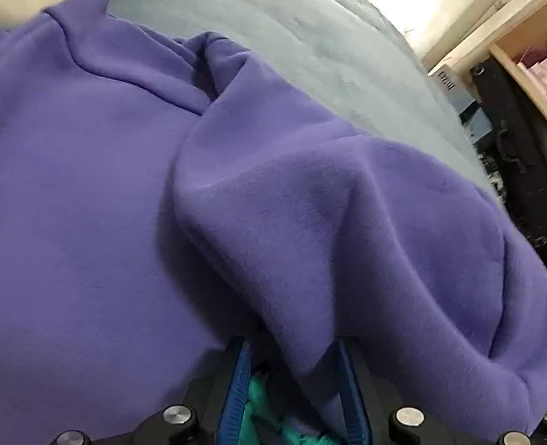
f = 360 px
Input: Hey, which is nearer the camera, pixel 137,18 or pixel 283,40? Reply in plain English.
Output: Measured from the camera, the closer of pixel 137,18 and pixel 283,40 is pixel 137,18.
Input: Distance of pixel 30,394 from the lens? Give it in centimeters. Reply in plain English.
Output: The camera sees pixel 30,394 at a depth of 10 cm.
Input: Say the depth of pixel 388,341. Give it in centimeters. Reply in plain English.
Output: From where the picture was taken, pixel 388,341 is about 11 cm away.
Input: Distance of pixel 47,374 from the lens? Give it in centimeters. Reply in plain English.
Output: The range from the camera to pixel 47,374 is 10 cm.
